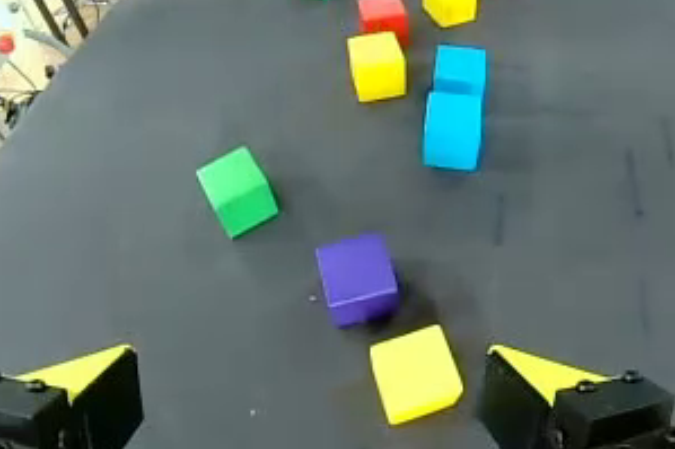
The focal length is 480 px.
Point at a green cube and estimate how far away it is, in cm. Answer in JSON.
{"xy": [235, 186], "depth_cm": 23.6}
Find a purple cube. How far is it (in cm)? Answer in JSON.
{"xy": [355, 271], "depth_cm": 20.1}
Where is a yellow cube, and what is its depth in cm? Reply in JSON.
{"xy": [416, 373], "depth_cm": 17.1}
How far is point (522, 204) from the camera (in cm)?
24.3
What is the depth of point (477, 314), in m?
0.211
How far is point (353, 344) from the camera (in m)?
0.212
